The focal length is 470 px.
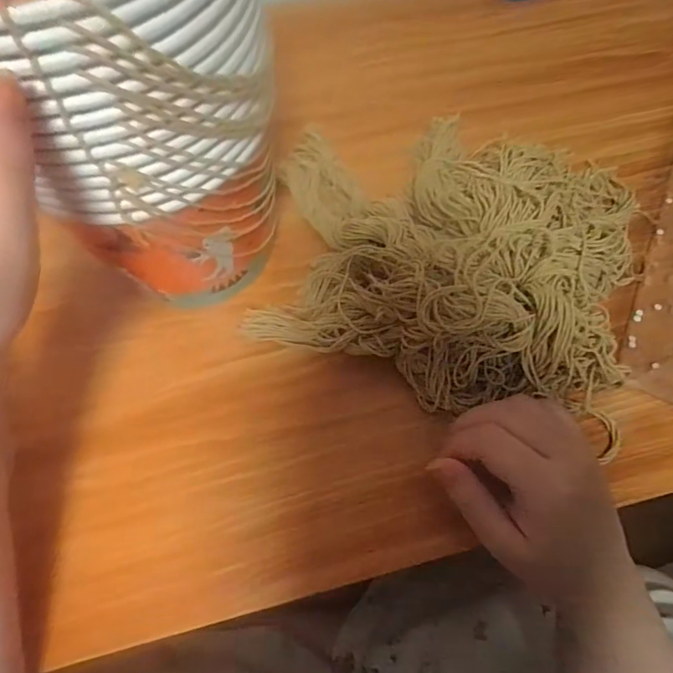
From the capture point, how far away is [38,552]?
0.293m

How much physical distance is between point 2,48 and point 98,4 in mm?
34

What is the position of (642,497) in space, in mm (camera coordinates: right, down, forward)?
(197, 104, 300)

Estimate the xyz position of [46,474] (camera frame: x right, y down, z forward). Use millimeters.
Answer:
(-191, 91, 308)

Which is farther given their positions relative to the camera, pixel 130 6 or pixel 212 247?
pixel 212 247

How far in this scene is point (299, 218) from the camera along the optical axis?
1.278 ft

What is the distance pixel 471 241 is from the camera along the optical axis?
12.63 inches

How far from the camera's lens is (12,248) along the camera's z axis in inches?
6.76

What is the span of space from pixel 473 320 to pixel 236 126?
17.2 cm

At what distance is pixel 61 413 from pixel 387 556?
241 millimetres

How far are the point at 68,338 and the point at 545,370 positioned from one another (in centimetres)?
33.7

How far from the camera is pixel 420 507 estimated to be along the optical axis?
0.942ft

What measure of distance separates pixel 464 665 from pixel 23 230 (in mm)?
476

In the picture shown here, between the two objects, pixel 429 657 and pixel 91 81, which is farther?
pixel 429 657

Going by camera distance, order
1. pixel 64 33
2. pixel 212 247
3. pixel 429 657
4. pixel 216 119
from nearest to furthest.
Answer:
pixel 64 33, pixel 216 119, pixel 212 247, pixel 429 657

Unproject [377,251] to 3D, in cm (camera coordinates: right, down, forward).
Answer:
(3.0, -6.2, 33.9)

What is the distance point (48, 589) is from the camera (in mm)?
286

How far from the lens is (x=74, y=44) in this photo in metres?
0.157

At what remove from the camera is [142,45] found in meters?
0.165

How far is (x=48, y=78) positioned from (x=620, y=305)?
0.384 meters

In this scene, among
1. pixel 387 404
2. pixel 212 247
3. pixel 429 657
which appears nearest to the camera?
pixel 212 247

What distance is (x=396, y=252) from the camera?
33.6cm

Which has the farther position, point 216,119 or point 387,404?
point 387,404
